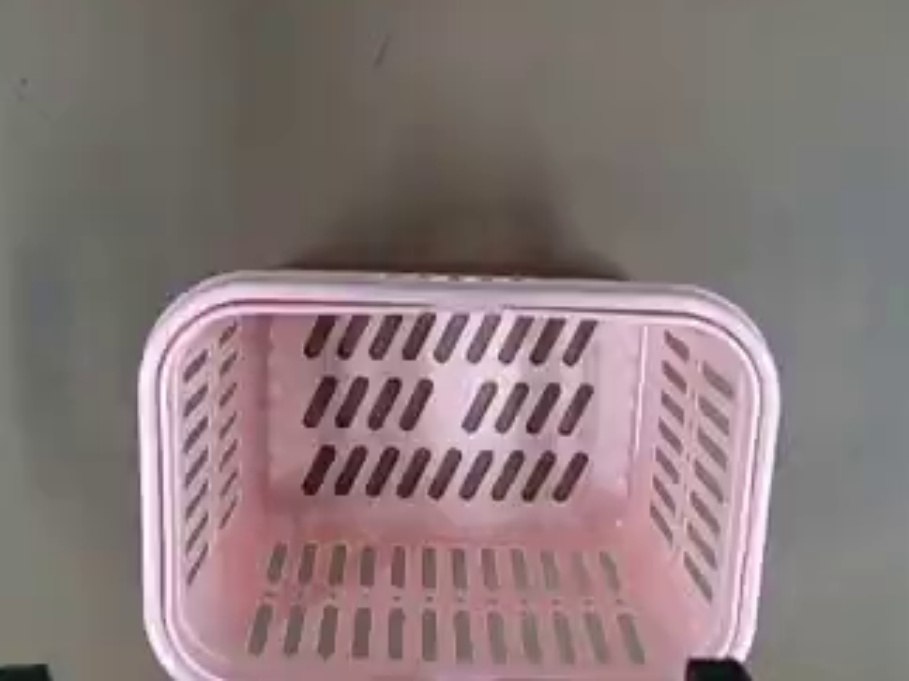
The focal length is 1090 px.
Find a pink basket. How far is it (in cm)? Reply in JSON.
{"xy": [440, 493], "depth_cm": 63.5}
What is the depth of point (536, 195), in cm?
60.1
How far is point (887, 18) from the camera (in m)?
0.583
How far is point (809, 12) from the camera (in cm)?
58.2
